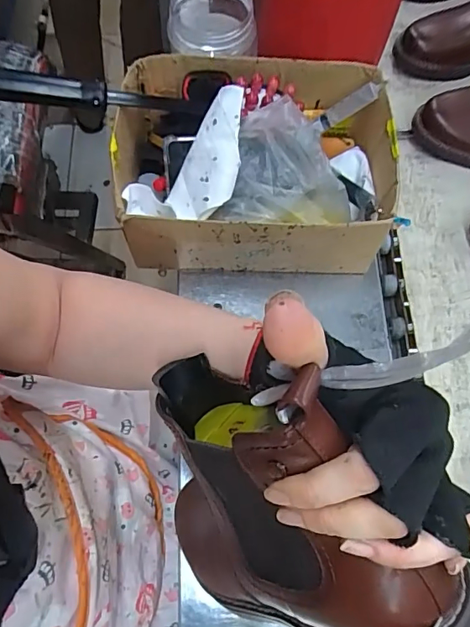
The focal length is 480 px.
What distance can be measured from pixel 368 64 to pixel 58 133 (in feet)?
3.912

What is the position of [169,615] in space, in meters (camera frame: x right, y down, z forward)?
(-0.068, 0.317, 0.464)

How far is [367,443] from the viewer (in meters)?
0.177

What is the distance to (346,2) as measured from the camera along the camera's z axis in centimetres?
47.1

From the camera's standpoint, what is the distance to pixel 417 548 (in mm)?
181

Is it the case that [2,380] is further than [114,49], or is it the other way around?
[114,49]

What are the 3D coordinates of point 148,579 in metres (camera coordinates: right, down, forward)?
(-0.083, 0.258, 0.431)

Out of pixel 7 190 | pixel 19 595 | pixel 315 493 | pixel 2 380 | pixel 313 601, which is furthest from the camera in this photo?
pixel 7 190

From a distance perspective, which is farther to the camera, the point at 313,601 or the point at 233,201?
the point at 233,201

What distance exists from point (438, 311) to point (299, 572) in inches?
16.63

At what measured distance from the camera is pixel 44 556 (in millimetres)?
310

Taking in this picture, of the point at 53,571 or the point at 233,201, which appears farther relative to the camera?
the point at 233,201

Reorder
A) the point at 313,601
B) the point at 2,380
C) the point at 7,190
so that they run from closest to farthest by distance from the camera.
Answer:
the point at 313,601, the point at 2,380, the point at 7,190

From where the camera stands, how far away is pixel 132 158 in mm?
561

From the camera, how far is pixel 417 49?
0.675 m

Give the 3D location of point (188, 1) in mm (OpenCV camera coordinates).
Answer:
(-54, -347, 575)

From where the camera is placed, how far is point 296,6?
1.605ft

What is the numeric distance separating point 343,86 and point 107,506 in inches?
19.27

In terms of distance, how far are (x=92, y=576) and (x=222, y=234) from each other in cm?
31.6

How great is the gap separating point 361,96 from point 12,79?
0.344 metres

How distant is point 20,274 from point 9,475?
148 mm

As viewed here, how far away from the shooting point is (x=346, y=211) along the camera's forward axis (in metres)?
0.516

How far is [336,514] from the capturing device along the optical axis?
18.3cm
